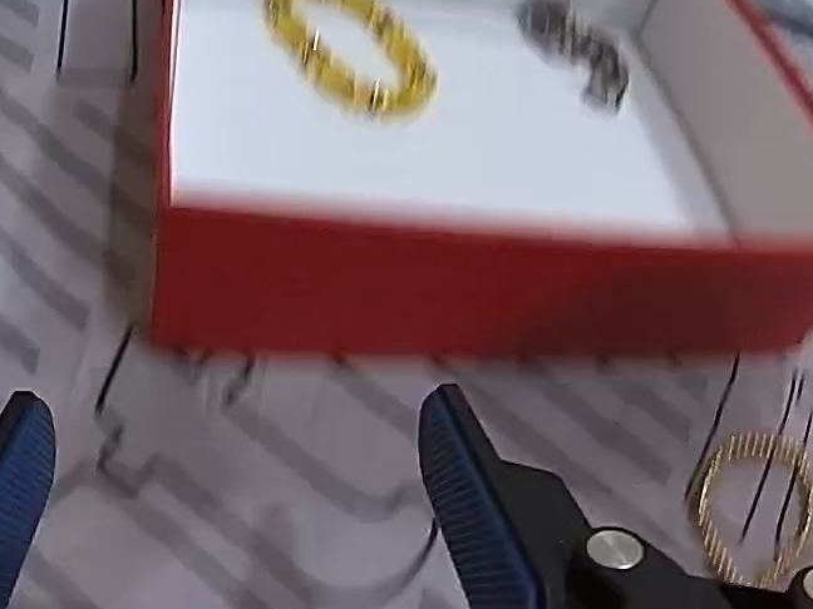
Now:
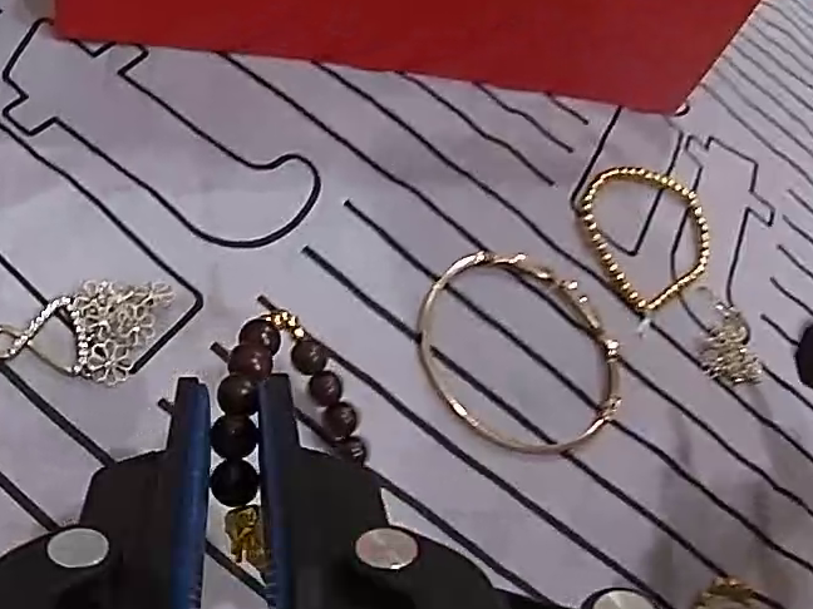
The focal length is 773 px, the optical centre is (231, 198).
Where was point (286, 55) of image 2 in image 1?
[402, 353]
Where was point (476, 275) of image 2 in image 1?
hidden
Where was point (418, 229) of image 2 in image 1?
hidden
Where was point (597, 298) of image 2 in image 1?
hidden
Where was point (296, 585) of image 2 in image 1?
on the gripper
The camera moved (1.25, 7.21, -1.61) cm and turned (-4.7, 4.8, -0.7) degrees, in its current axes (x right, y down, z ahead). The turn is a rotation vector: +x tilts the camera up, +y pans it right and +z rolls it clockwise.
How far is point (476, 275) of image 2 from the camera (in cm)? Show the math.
Match in image 1: hidden, so can't triangulate
Depth by eye ≈ 20.2 cm
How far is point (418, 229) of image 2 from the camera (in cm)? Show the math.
Match in image 1: hidden, so can't triangulate
Depth by eye ≈ 20.7 cm
